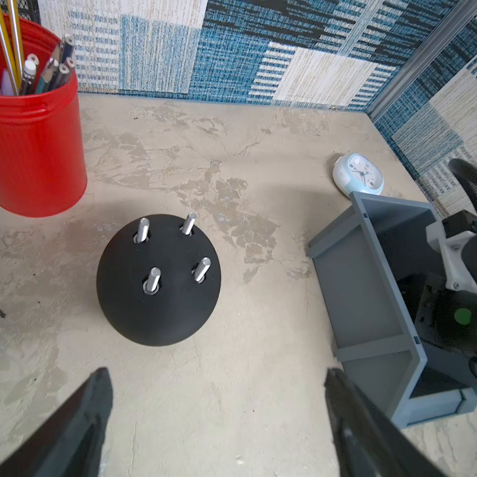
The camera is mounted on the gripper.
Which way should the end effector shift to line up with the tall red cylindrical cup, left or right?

left

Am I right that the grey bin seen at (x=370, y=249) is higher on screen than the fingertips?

yes

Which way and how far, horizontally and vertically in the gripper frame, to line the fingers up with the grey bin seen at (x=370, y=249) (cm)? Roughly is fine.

18 right and 7 down

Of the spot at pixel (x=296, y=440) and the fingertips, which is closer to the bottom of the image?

the spot at pixel (x=296, y=440)

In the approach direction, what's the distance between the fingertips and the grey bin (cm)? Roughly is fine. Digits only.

21

